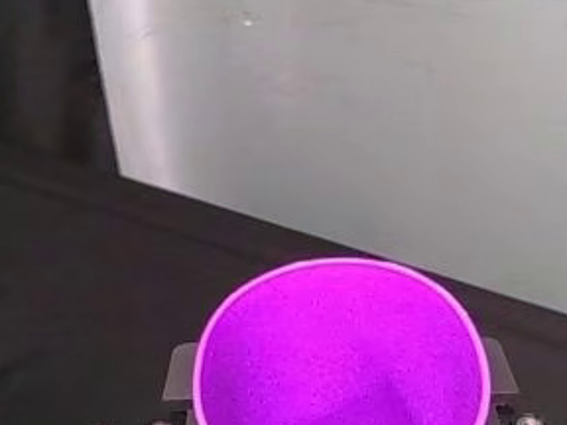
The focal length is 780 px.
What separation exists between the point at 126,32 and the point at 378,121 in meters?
0.408

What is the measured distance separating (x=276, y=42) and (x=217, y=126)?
0.560 ft

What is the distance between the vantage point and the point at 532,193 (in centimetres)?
75.7

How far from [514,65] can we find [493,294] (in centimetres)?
29.2

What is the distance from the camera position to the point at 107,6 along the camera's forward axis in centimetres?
106.0

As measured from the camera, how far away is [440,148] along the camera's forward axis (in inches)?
31.66

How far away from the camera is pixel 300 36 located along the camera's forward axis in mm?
864

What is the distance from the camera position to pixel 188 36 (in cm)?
98.2

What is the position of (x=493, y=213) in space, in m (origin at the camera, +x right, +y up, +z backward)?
(0.216, -0.001, -0.796)

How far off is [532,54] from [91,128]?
545mm

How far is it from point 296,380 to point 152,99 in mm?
922

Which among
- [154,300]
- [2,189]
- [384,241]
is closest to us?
[154,300]

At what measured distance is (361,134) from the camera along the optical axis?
2.835 feet

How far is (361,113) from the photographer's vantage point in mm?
852

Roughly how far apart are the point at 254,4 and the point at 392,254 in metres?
0.331

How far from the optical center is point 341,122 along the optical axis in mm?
877

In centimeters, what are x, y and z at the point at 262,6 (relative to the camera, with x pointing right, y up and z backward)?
(-2.3, 23.4, -88.1)

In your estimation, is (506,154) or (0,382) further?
(506,154)

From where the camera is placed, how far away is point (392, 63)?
31.49 inches

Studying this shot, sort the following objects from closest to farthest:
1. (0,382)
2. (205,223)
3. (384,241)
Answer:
(0,382), (205,223), (384,241)

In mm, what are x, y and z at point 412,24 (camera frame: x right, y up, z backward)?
(128, 186, -766)

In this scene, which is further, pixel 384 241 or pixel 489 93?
pixel 384 241

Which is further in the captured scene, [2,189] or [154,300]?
[2,189]
